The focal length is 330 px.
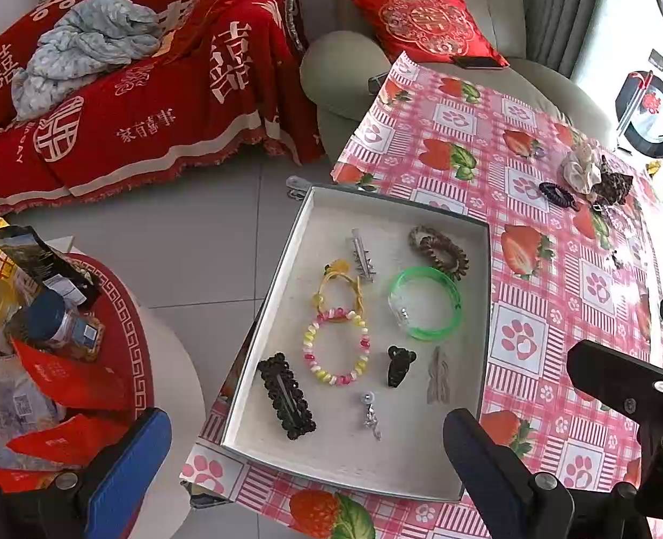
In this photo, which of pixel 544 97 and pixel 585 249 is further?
pixel 544 97

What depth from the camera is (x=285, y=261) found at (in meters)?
0.326

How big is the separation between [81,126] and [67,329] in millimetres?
855

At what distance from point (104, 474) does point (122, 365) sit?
0.547 metres

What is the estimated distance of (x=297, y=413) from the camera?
27.0cm

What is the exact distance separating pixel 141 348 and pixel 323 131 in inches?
26.68

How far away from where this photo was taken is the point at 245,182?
114.4cm

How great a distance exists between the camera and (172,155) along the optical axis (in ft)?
3.310

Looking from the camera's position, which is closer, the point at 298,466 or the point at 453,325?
the point at 298,466

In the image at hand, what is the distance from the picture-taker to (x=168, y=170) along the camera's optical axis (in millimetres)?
1052

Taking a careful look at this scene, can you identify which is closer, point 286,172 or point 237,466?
point 237,466

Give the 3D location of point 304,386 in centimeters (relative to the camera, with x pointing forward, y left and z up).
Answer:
(28.7, 2.4, -10.6)

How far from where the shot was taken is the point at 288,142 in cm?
104.3

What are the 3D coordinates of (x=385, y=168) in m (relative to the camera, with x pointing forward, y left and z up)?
(0.439, -0.075, 0.140)

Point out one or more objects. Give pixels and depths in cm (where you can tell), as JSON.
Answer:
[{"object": "white tray", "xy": [411, 478], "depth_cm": 24.5}, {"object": "yellow band", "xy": [339, 287]}, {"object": "green bangle", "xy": [425, 303]}, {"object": "red-covered sofa", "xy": [116, 110], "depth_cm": 84.1}, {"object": "round side table", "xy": [164, 378], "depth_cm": 53.2}, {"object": "beaded bracelet", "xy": [337, 346]}]

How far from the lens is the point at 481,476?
76 mm

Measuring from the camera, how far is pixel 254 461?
230 mm

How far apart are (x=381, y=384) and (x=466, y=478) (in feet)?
0.684
